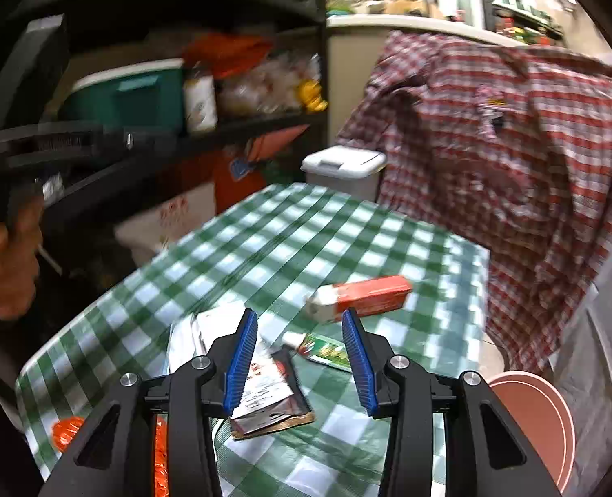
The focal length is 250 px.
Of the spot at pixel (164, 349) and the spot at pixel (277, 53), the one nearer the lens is the spot at pixel (164, 349).
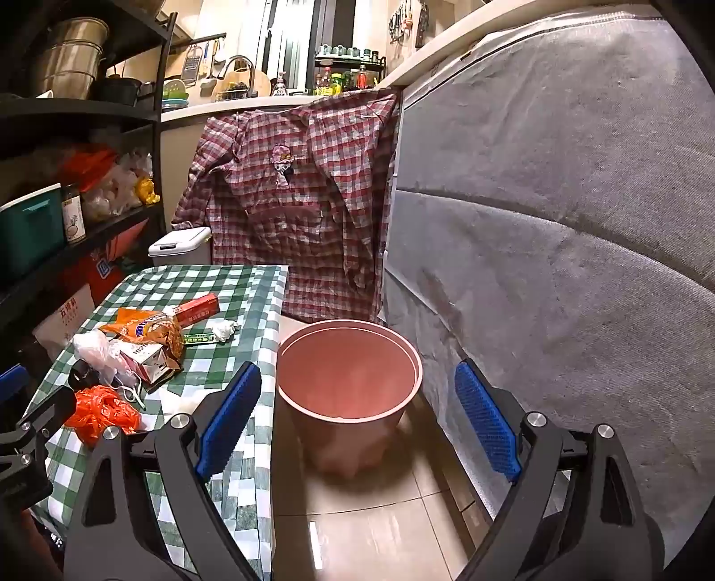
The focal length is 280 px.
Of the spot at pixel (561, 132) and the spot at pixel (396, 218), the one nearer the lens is the spot at pixel (561, 132).
